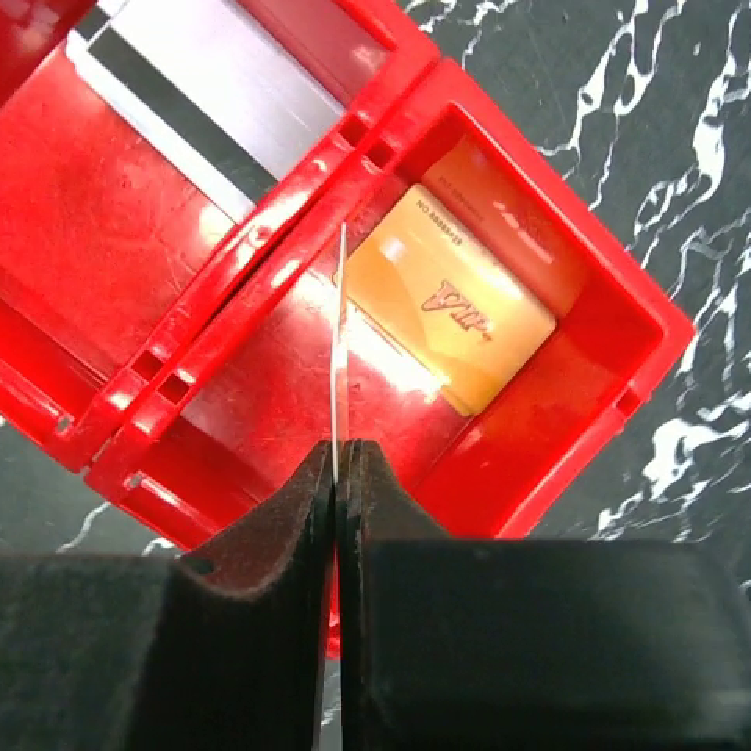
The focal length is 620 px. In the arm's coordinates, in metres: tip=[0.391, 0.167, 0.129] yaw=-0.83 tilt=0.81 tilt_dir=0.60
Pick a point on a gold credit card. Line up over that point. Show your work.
Gold credit card: pixel (427, 282)
Spot straight below the gripper: (310, 399)
Offset right in the picture ~ 0.049 m
Offset up in the picture ~ 0.049 m
Picture right, in the arm's axes = (cos(yaw), sin(yaw)) = (cos(-0.83), sin(-0.83)) = (0.675, -0.738)
Picture up, in the arm's axes = (-sin(yaw), cos(yaw)) = (0.738, 0.675)
Move = offset right * picture right + offset up * picture up = 0.049 * (0.675, -0.738) + 0.049 * (0.738, 0.675) = (0.069, -0.003) m
Goal = tip + move = (0.391, 0.167) + (0.069, -0.003) = (0.460, 0.164) m
Length of the move = sqrt(0.069**2 + (-0.003)**2) = 0.069 m
Lined up before moving (within 0.02 m)? 0.069 >= 0.02, so no
